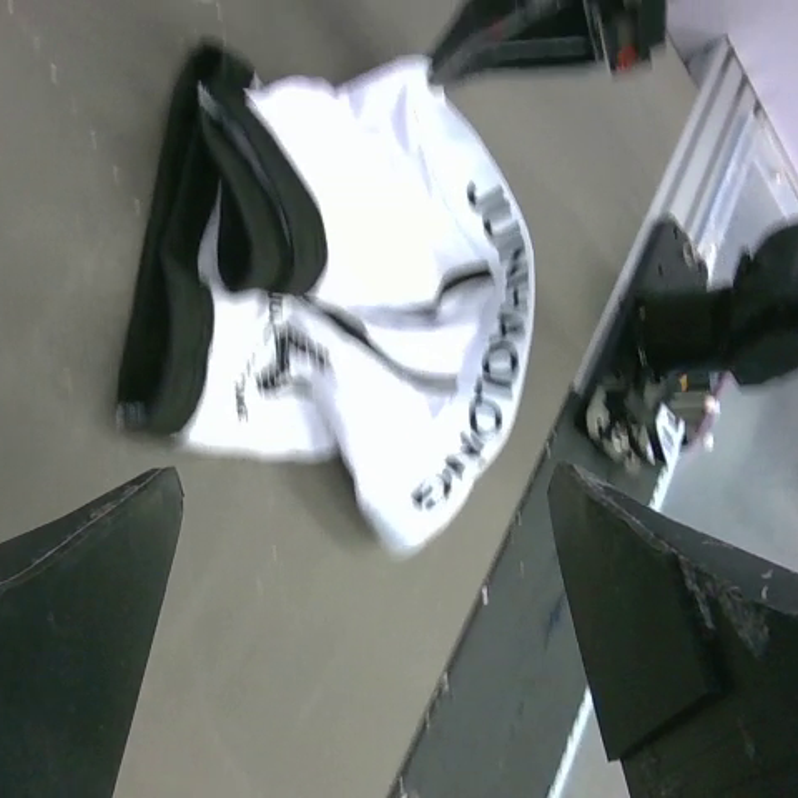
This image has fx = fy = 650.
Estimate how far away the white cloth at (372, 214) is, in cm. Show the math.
Actual size ≈ 19.5 cm
Endpoints: (349, 471), (387, 65)
Size in the image = √((387 − 349)² + (471 − 65)²) = 408 px
Depth = focal length × actual size ÷ size in the image = 650 × 19.5 ÷ 408 = 31.1 cm
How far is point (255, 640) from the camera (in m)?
0.294
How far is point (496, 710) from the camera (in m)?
0.375
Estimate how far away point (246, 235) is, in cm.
26.4
